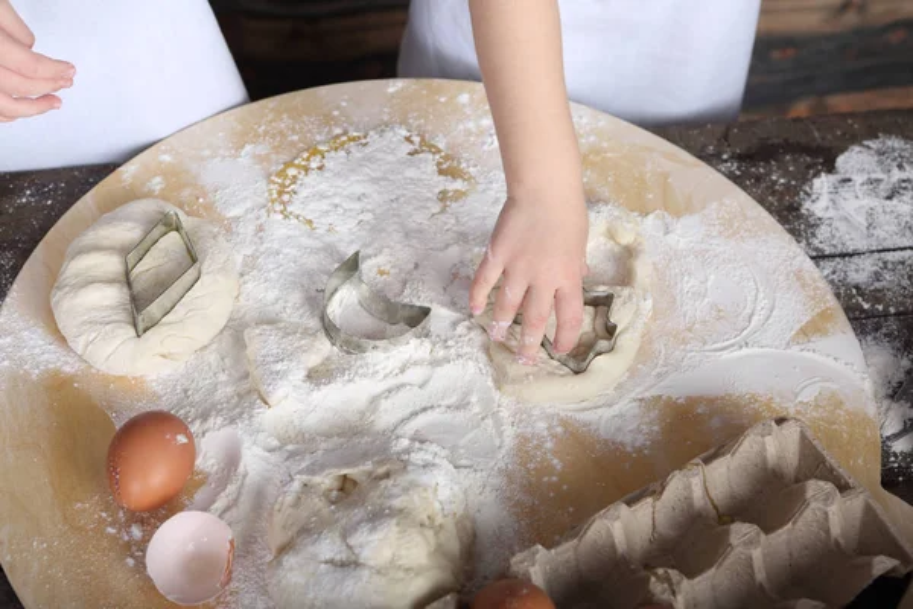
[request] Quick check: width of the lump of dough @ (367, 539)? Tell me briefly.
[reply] About 9.9 cm.
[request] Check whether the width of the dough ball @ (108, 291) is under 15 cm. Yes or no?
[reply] Yes
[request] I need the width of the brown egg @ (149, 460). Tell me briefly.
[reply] roughly 4.5 cm
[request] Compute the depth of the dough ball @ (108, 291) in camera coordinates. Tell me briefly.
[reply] About 75.8 cm.
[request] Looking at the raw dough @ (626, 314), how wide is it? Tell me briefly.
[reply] 11.3 cm or so.
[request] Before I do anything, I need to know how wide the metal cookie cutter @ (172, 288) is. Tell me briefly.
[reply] roughly 4.3 cm
